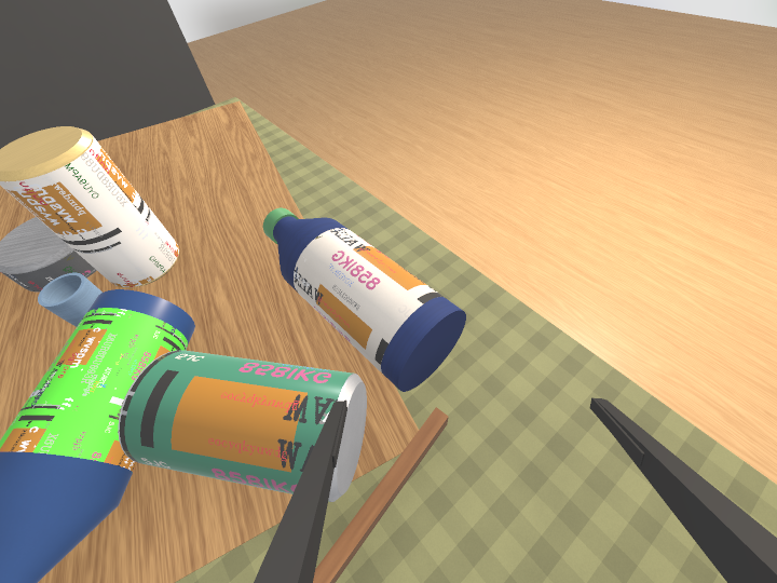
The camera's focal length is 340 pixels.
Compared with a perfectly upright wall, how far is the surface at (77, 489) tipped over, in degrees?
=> 29°
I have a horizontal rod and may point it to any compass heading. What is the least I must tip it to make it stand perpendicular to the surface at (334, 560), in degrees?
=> 90°
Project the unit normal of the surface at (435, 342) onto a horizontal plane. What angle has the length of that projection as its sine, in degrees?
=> 90°
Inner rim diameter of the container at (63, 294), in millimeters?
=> 29 millimetres
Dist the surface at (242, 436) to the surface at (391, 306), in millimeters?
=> 103 millimetres
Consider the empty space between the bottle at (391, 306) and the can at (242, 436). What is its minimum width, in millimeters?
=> 13 millimetres
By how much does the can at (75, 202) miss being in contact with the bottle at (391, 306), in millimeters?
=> 97 millimetres
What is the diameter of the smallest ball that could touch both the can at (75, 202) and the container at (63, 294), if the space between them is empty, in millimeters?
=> 11 millimetres
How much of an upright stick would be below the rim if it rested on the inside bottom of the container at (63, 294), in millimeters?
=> 28 millimetres
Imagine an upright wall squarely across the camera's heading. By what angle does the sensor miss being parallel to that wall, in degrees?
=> 52°
